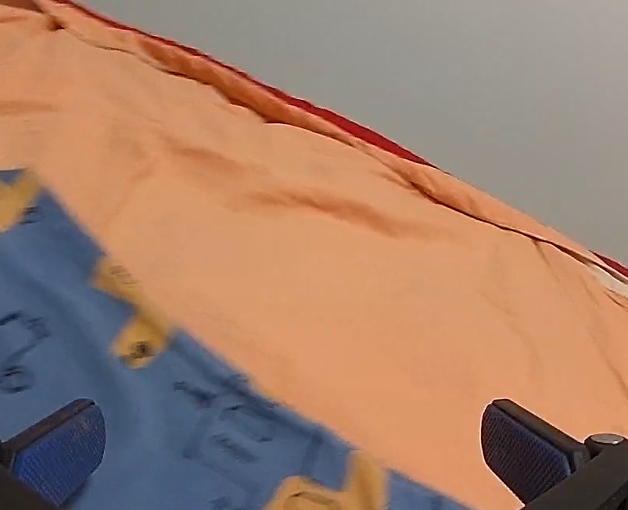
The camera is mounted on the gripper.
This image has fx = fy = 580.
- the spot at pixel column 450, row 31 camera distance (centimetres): 143
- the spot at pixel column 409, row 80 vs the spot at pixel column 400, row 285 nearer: spot at pixel column 400, row 285
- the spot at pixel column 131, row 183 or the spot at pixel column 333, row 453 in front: spot at pixel column 333, row 453
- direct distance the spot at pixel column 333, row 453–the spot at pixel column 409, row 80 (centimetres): 140
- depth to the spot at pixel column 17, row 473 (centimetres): 9
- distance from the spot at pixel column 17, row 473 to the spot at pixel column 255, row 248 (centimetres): 25
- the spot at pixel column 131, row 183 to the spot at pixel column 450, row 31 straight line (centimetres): 131
